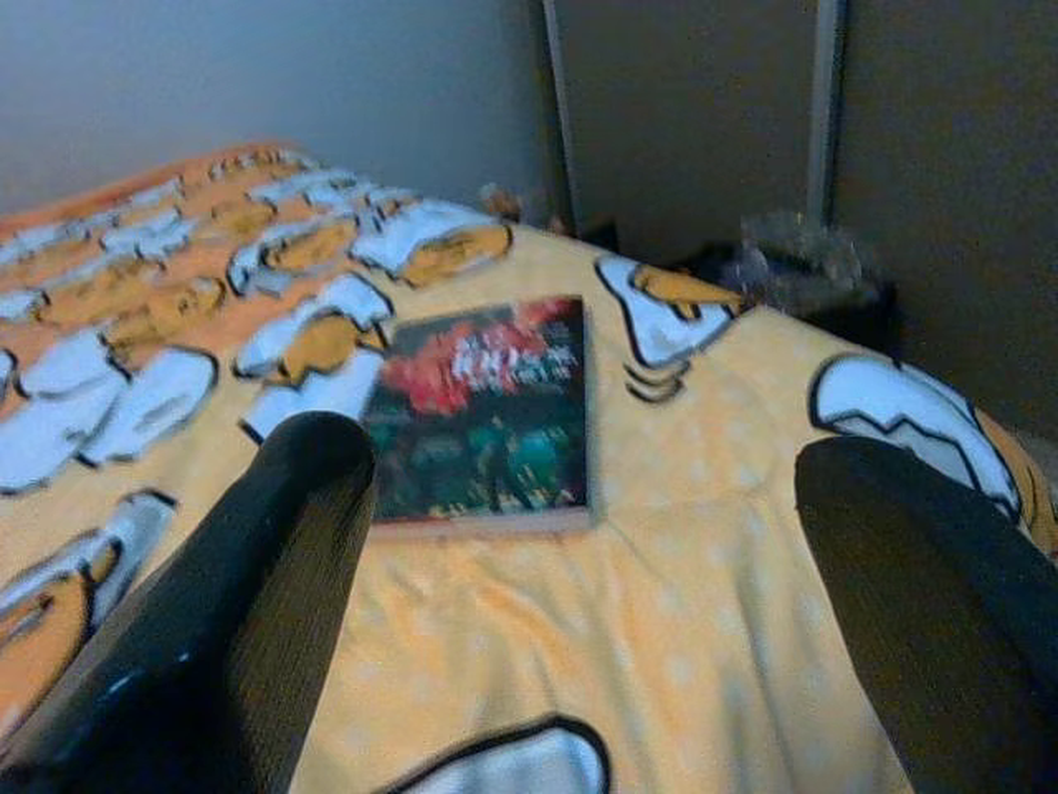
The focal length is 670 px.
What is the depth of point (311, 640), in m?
0.079
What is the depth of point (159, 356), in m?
0.549
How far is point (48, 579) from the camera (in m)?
0.346
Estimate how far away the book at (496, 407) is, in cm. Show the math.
Actual span ≈ 13.6 cm
Edge pixels: (364, 415), (586, 403)
Apparent span = √((586 − 364)² + (415 − 403)²) = 222 px
Distance from the camera = focal length × actual span / apparent span = 670 × 13.6 / 222 = 41.0 cm
